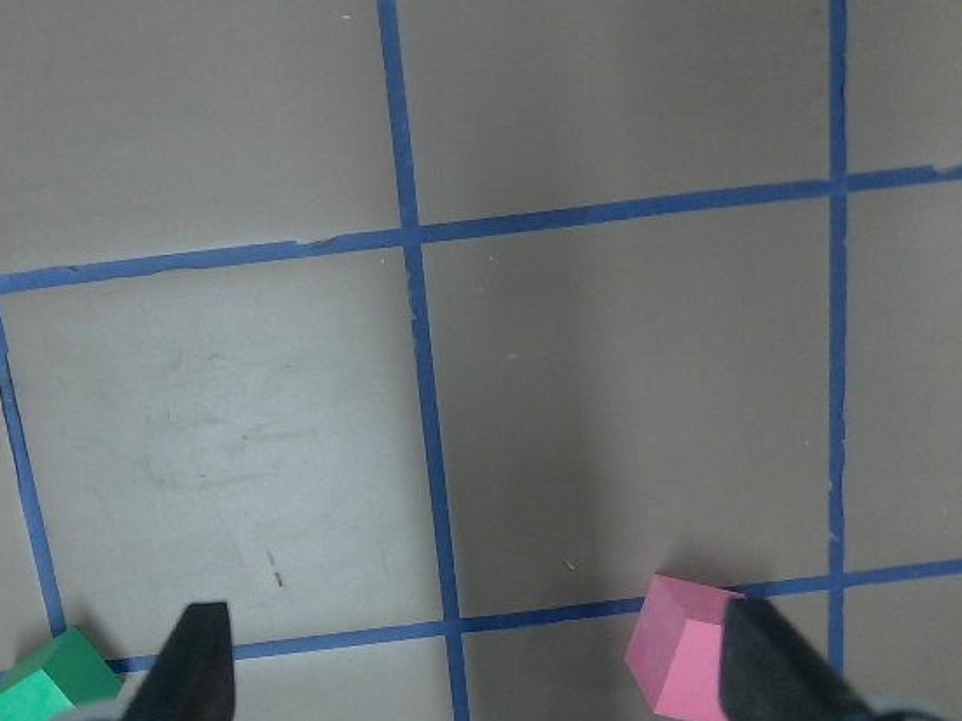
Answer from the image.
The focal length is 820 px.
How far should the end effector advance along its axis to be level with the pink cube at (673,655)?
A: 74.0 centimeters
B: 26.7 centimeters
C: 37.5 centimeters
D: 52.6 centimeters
B
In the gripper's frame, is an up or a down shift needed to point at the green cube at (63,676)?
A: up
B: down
B
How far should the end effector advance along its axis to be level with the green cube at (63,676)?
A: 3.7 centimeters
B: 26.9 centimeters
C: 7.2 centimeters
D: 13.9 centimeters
B
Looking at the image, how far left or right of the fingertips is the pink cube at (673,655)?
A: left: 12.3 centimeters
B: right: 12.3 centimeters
B
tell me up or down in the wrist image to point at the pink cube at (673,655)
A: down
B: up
A
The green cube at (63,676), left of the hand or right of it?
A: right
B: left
B
